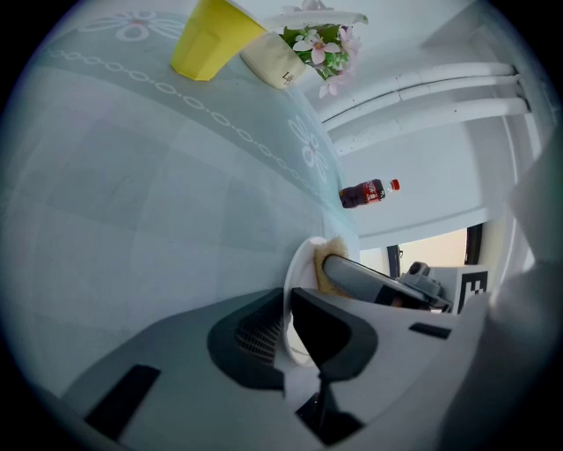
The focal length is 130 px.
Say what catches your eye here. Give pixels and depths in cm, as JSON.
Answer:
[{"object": "white plate", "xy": [301, 262], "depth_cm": 13.3}]

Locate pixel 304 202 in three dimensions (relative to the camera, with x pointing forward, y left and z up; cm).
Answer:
(17.7, -3.0, 3.3)

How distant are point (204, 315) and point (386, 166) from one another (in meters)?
0.89

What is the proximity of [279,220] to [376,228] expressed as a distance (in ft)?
2.90

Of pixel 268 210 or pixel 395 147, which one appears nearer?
pixel 268 210

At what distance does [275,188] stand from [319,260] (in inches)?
3.68

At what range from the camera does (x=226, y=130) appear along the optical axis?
9.6cm

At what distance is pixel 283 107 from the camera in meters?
0.20

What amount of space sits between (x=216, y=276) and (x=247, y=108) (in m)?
0.17

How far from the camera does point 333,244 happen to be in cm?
14.2

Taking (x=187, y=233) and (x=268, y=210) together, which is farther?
(x=268, y=210)

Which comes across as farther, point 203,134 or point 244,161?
point 244,161

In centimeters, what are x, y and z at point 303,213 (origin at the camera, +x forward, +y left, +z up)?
(16.7, -2.6, 1.6)

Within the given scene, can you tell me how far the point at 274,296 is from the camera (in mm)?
89

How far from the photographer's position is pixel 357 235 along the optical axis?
1.558 ft

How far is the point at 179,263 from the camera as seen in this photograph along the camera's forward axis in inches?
2.25

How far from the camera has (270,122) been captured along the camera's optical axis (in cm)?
15.4

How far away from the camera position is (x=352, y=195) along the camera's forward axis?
33.1 centimetres
